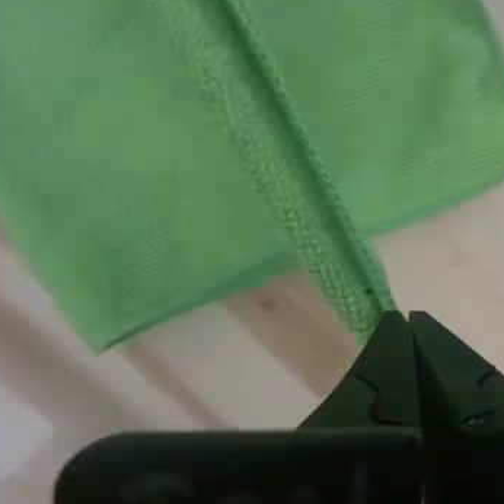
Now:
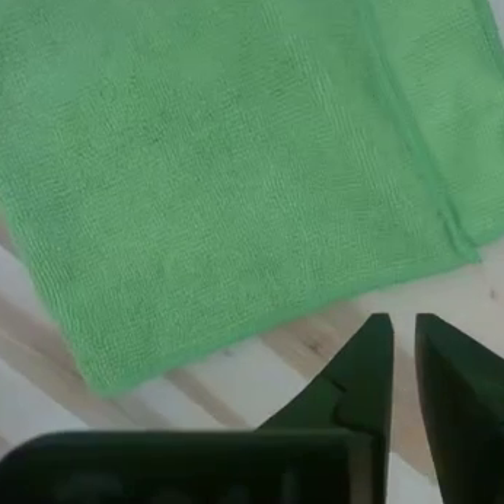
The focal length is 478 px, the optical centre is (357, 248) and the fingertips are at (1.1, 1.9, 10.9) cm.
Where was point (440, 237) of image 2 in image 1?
[409, 191]
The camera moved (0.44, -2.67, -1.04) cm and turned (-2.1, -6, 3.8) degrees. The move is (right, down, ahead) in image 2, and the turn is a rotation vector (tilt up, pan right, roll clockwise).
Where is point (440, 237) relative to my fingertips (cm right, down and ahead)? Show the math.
Same point in image 1: (409, 191)
Lens distortion: small
Without the rotation = (409, 191) rotated by (2.1, 6, -3.8) degrees = (456, 167)
Disparity in y = 167 - 237 = -70 px
Pixels from centre = 167 - 248 = -81 px
Depth = (focal length * move down - pixels from centre * move ahead) / disparity = (478 * (-2.67) - (-81) * (-1.04)) / (-70) = (-1276.26 - 84.24) / (-70) = -1360.5 / (-70) = 19.4 cm
Right of the camera = (x - centre x) * depth / focal length = (440 - 357) * 19.4 / 478 = 3.4 cm
Down from the camera = (y - centre y) * depth / focal length = (237 - 248) * 19.4 / 478 = -0.4 cm
Offset = (right, down, depth) - fingertips = (3.4, -0.4, 19.4) - (1.1, 1.9, 10.9) = (2.3, -2.3, 8.5) cm
Is that point where the fingertips would close? no
